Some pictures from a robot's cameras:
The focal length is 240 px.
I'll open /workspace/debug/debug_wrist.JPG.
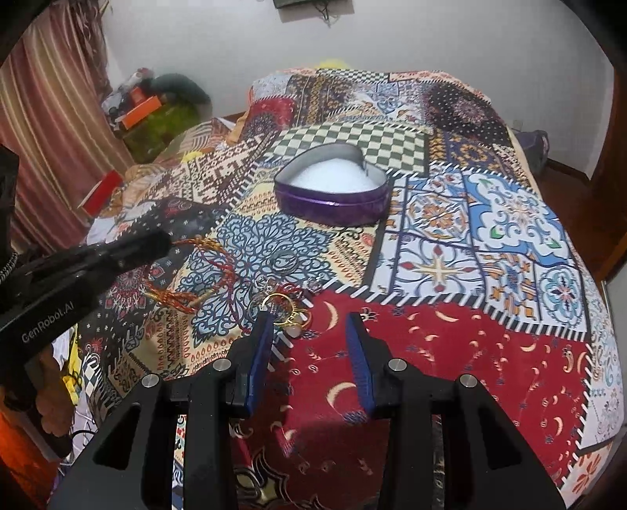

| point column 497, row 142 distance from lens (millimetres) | 402 |
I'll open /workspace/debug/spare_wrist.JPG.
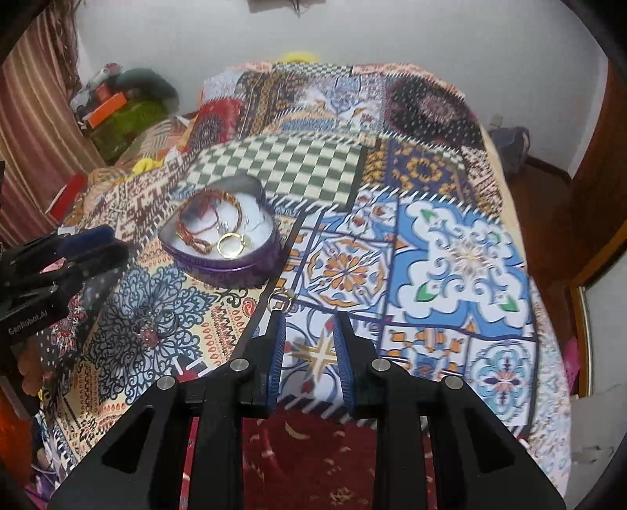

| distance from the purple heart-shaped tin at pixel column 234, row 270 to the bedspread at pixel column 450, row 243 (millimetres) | 173 |
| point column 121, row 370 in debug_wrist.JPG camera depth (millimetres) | 139 |
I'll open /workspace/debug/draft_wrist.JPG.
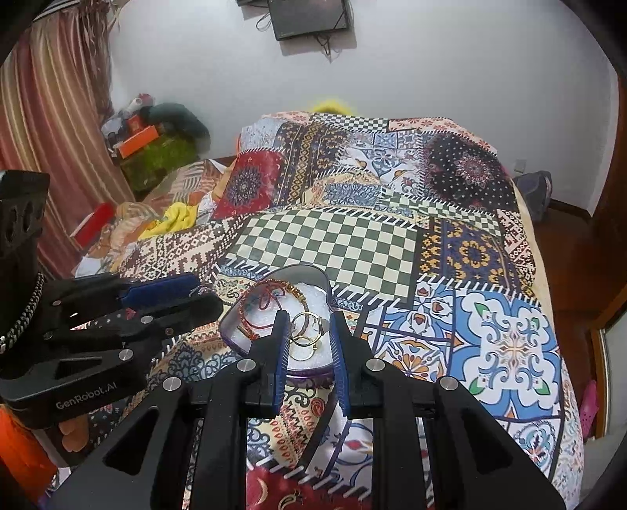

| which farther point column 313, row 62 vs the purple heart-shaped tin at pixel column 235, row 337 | point column 313, row 62 |
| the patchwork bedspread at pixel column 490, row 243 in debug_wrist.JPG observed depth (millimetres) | 171 |
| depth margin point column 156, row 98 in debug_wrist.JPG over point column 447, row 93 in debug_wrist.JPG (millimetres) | 585 |
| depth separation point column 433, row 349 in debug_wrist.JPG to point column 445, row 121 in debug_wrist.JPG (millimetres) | 356 |
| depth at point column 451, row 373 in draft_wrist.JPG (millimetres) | 154 |
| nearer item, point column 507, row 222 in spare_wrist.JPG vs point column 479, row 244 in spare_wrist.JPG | point column 479, row 244 in spare_wrist.JPG |
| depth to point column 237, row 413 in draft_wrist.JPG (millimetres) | 57 |
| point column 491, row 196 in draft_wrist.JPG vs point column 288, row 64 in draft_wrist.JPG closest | point column 491, row 196 in draft_wrist.JPG |
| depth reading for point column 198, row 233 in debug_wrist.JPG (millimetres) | 252 |
